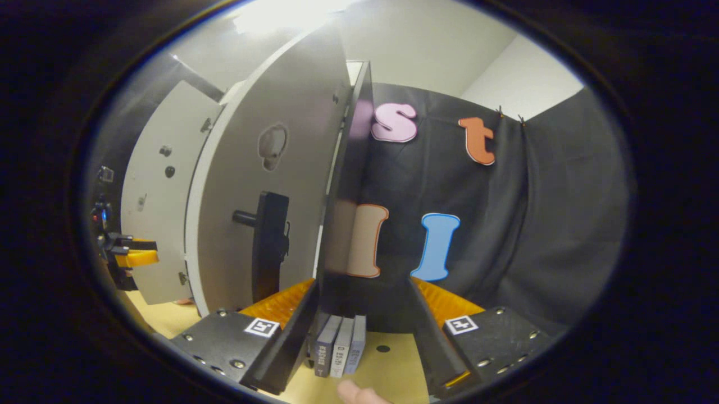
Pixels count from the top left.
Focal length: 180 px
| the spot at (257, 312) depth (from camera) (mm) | 76 |
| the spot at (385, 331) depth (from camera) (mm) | 646 |
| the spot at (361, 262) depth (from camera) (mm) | 661 |
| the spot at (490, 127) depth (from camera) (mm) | 642 |
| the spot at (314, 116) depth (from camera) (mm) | 214 |
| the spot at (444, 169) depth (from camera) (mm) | 656 |
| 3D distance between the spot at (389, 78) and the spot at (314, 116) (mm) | 2029 |
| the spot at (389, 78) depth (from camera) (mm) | 1525 |
